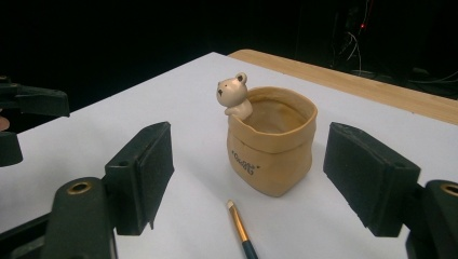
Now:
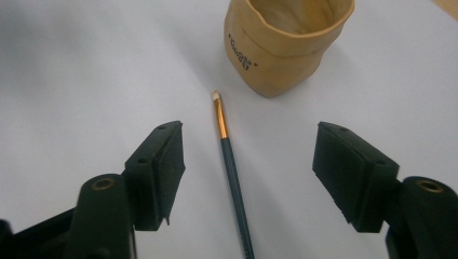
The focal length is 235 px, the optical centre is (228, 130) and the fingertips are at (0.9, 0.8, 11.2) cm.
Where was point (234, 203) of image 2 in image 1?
out of view
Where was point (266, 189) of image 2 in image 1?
out of view
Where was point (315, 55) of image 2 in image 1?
[304, 148]
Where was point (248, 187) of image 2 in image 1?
out of view
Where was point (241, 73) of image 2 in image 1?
[248, 181]
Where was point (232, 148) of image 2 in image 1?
[255, 249]
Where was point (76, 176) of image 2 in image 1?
out of view
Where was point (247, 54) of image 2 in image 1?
[249, 160]
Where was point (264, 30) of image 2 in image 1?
[256, 136]
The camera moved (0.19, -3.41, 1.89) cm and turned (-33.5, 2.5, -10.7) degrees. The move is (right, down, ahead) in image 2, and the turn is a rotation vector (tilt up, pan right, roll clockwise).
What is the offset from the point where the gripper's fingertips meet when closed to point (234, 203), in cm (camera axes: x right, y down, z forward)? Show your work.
Match in image 1: out of view, so can't triangulate
Depth by eye ≈ 17.3 cm
Right of the camera = (x - centre x) * depth / focal length = (234 - 228) * 17.3 / 235 = 0.4 cm
Down from the camera = (y - centre y) * depth / focal length = (203 - 130) * 17.3 / 235 = 5.4 cm
Offset = (right, down, depth) - fingertips = (0.4, 5.4, 17.3) - (0.9, 0.8, 11.2) = (-0.5, 4.6, 6.1) cm
Between the fingers? no
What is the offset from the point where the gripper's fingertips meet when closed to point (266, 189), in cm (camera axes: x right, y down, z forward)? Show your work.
Match in image 1: out of view, so can't triangulate
Depth by eye ≈ 17.9 cm
Right of the camera = (x - centre x) * depth / focal length = (266 - 228) * 17.9 / 235 = 2.9 cm
Down from the camera = (y - centre y) * depth / focal length = (189 - 130) * 17.9 / 235 = 4.5 cm
Offset = (right, down, depth) - fingertips = (2.9, 4.5, 17.9) - (0.9, 0.8, 11.2) = (2.0, 3.7, 6.7) cm
Between the fingers? no
